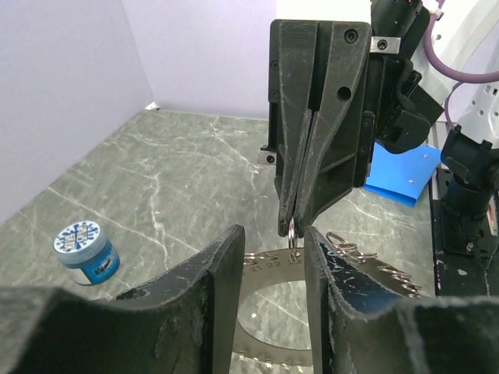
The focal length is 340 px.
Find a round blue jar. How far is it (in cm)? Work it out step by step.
Position in the image: (85, 251)
Edges: (68, 227), (107, 279)
Span in pixels = √((107 - 68)² + (279 - 227)²) = 65 px
Real span ≈ 9.0 cm
Distance = focal length · real span / span in pixels = 340 · 9.0 / 65 = 47.1 cm
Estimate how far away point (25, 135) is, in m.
0.604
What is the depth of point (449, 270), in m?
0.469
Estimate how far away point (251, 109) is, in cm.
87.5
